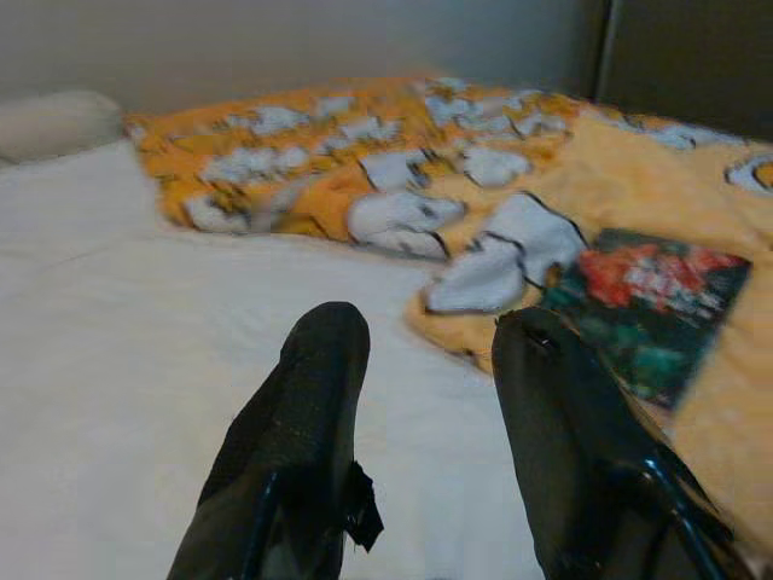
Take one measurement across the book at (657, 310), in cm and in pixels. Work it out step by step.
Physical size ~ 13.2 cm
Edges: (571, 266), (712, 339)
Size in the image = sqrt((712 - 571)**2 + (339 - 266)**2) = 159 px
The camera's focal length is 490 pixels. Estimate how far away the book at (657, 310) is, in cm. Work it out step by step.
Distance = focal length * physical size / size in the image = 490 * 13.2 / 159 = 40.7 cm
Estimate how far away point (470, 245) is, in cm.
49.0
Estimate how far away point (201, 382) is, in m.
0.421
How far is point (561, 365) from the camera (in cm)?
7.5
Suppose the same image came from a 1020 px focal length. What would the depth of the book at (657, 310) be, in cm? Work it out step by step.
Distance = focal length * physical size / size in the image = 1020 * 13.2 / 159 = 84.7 cm
